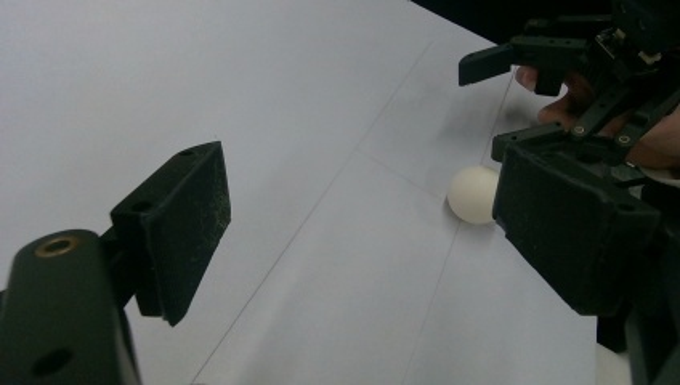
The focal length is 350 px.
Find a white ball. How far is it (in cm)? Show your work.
Pixel: (470, 196)
Opposite edges: (467, 221), (476, 165)
Span in the image = sqrt((476 - 467)^2 + (221 - 165)^2) = 57 px
True span: about 3.8 cm
Distance from the camera = focal length * true span / span in the image = 350 * 3.8 / 57 = 23.3 cm
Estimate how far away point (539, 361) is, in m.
0.207
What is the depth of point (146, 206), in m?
0.071
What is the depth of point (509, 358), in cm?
20.4
